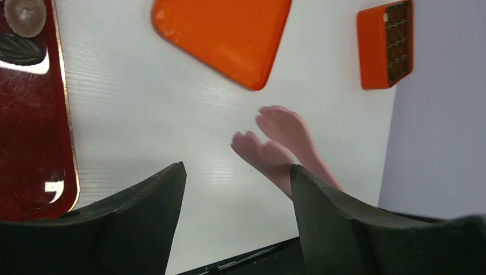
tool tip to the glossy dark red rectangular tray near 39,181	20.0 cm
